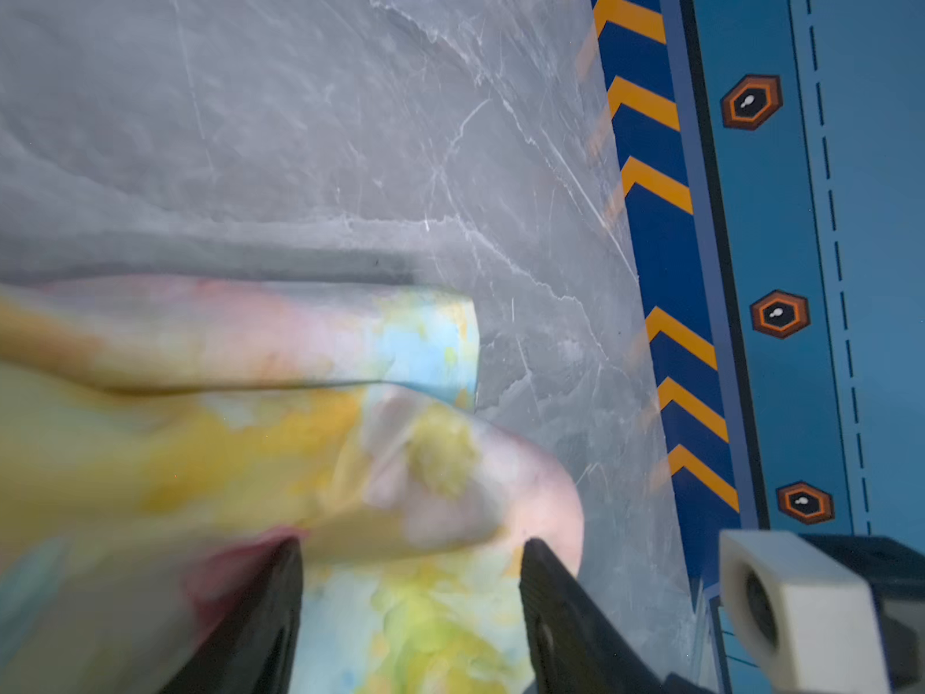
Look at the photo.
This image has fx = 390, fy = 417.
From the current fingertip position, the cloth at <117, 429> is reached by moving 5 cm to the left, 4 cm up and 0 cm back.
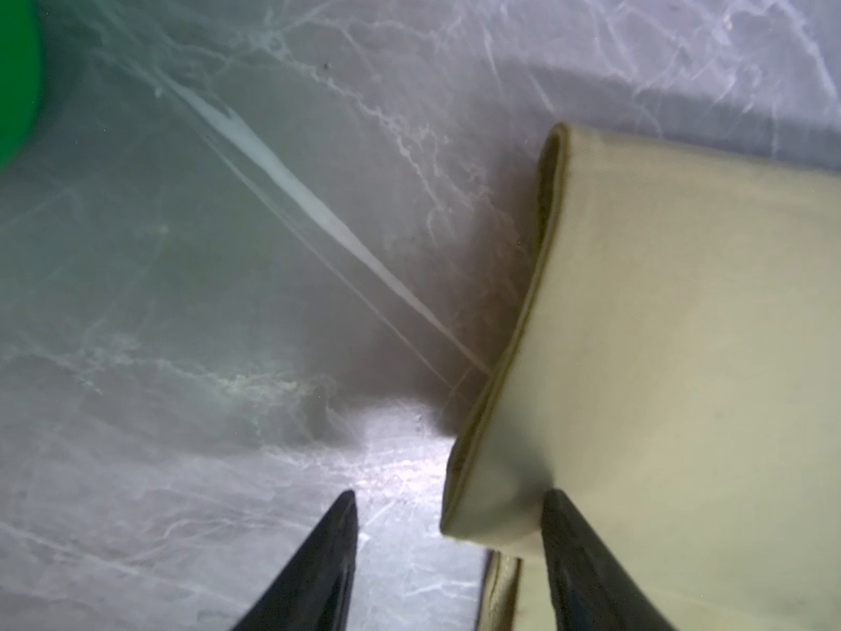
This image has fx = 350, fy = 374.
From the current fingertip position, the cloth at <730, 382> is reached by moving 8 cm to the right, 2 cm up and 2 cm forward.
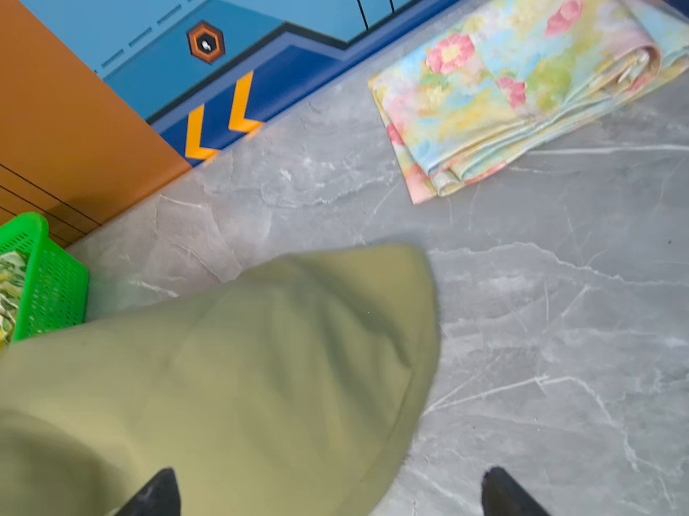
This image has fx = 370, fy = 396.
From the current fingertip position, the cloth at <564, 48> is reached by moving 22 cm to the right, 11 cm up and 32 cm forward.
